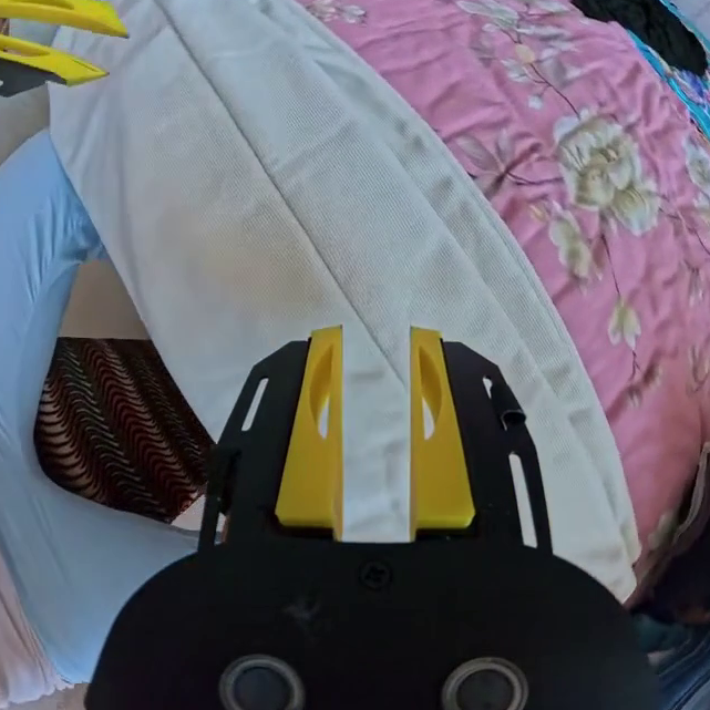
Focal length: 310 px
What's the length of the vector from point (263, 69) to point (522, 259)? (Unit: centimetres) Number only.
27.0

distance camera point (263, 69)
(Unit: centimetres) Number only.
18.9

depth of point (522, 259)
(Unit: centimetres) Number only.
20.7

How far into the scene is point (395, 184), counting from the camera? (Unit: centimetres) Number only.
20.7

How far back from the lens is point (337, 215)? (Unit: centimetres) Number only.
21.0

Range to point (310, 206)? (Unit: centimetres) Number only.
20.9

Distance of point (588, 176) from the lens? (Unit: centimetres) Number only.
21.8

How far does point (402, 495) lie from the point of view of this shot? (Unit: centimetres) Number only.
21.9

